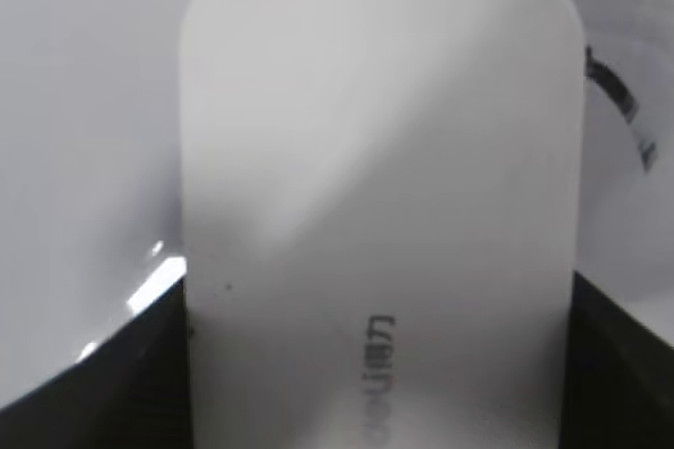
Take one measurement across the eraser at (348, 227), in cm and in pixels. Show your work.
Actual span: about 6.1 cm
Opposite edges: (183, 227), (575, 227)
Apparent span = 575 - 183 = 392 px
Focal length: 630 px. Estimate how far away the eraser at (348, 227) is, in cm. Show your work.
Depth = focal length * actual span / apparent span = 630 * 6.1 / 392 = 9.8 cm
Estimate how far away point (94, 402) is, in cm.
7.4
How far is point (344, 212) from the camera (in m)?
0.096
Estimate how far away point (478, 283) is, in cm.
9.8
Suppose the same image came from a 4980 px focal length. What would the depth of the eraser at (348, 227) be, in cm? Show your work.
Depth = focal length * actual span / apparent span = 4980 * 6.1 / 392 = 77.5 cm
